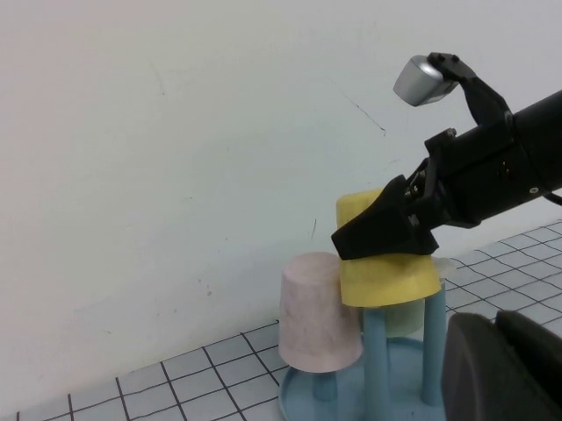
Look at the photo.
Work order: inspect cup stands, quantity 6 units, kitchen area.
Q1. distance from camera to the point at (530, 375)? No need to be exact. Don't use digits.
A1. three inches

Q2. Range to the pink cup @ (318, 311)? No need to be exact. Don't use digits.
A2. seventeen inches

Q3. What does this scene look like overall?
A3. A black robotic gripper is at a yellow cup on a blue stand with upright pegs, where a pink cup and a pale green one also hang upside down. The stand sits on a white tiled surface in front of a plain white backdrop.

Q4. Tell me how far into the scene the point at (307, 314) sits, measured from the camera. No need to be exact. Don't use digits.
A4. seventeen inches

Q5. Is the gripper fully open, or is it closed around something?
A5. Closed around something

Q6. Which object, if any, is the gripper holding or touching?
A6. The yellow cup

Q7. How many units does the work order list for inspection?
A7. 6 units

